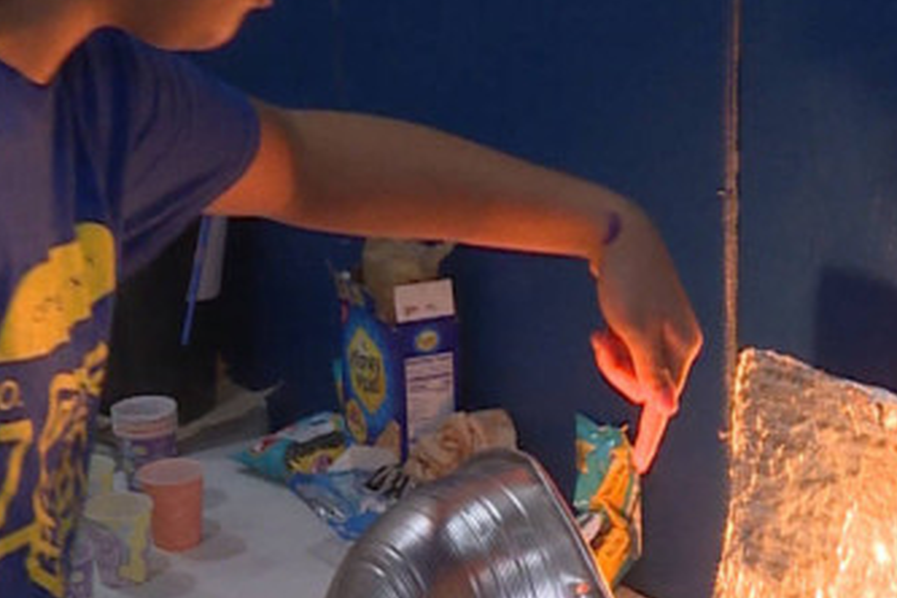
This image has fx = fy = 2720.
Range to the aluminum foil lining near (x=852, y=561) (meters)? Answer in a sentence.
That's 1.89m.
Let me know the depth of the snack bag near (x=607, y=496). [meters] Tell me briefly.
Looks like 2.19m.
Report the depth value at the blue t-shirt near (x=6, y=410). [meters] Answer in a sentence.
The blue t-shirt near (x=6, y=410) sits about 1.73m away.
